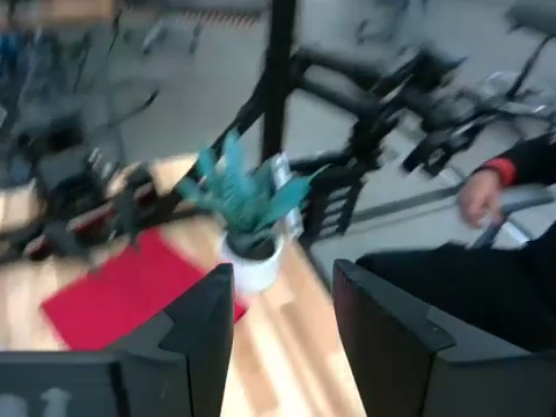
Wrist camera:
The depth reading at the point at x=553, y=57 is 11.3 ft.
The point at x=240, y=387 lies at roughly 1.7 ft from the camera.
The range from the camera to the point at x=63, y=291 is 1.8 ft.
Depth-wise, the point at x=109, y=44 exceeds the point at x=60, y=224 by 8.2 ft.
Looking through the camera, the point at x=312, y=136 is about 8.1 ft away.
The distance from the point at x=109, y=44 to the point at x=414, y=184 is 8.4 ft.
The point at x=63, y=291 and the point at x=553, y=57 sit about 13.8 ft from each other.
